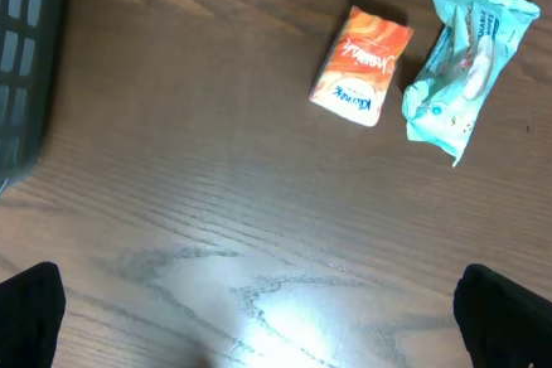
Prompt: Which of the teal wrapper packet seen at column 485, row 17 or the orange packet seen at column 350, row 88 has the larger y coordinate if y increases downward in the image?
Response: the orange packet

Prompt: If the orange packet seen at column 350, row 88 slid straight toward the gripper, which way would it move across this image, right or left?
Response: left

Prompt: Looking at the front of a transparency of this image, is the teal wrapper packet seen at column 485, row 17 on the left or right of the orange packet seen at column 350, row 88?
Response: right

